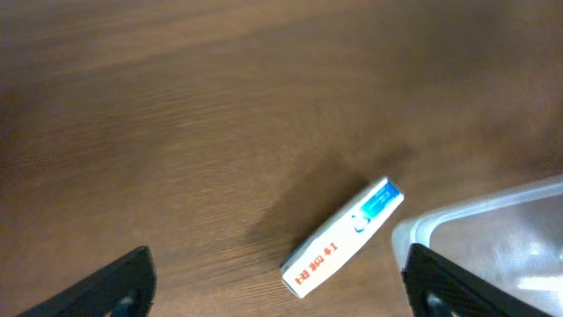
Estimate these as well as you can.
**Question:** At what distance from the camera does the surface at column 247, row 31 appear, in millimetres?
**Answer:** It's 344 millimetres away.

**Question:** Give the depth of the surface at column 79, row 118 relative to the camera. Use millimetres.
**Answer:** 335 millimetres.

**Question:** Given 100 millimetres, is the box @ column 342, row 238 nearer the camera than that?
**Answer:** no

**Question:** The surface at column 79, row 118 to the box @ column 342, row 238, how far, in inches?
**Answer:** Just about 12.9 inches.

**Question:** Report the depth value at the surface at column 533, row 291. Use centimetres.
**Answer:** 26.2 centimetres from the camera.

